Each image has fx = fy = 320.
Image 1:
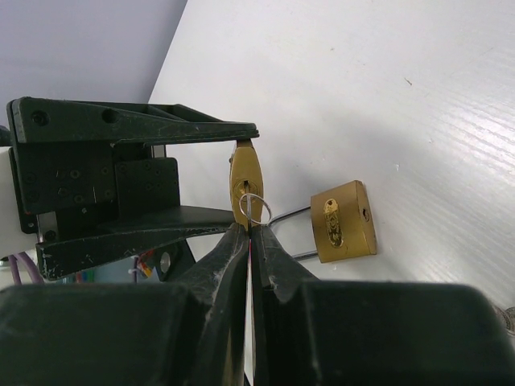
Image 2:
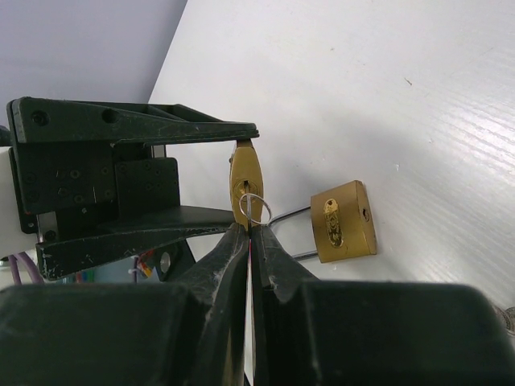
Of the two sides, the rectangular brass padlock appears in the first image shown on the right.
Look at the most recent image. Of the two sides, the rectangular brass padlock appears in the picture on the right.
